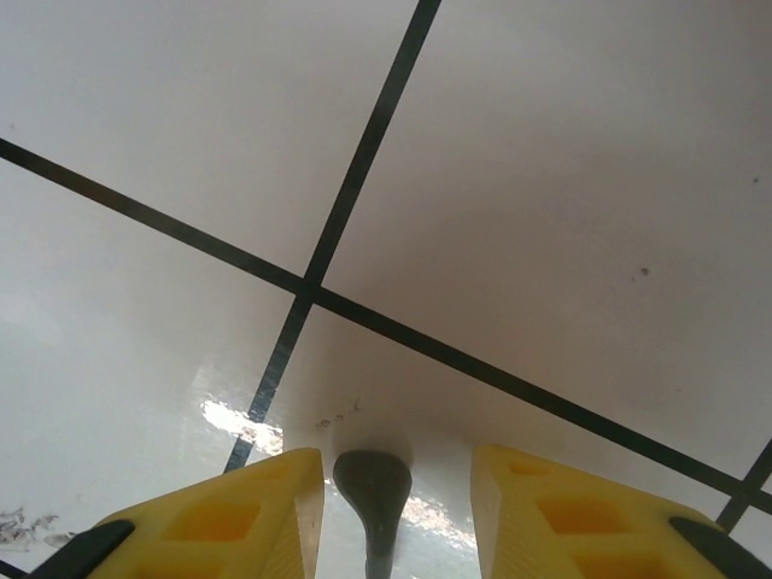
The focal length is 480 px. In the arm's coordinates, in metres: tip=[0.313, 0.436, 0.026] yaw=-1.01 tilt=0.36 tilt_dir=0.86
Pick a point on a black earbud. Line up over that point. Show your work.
Black earbud: at (372, 489)
Going straight down, the gripper lands at: (400, 447)
Offset right in the image ≈ -0.005 m
Offset up in the image ≈ -0.006 m
Image right, in the arm's axes = (cos(yaw), sin(yaw)) = (cos(-1.01), sin(-1.01)) = (0.532, -0.847)
Image up, in the arm's axes = (-sin(yaw), cos(yaw)) = (0.847, 0.532)
Move = offset right · image right + offset up · image up = -0.005 · (0.532, -0.847) + (-0.006) · (0.847, 0.532) = (-0.008, 0.001) m
Goal = tip + move = (0.313, 0.436) + (-0.008, 0.001) = (0.305, 0.437) m
Length of the move = √((-0.008)² + 0.001²) = 0.008 m
Lined up already (within 0.02 m)? 0.008 < 0.02, so yes
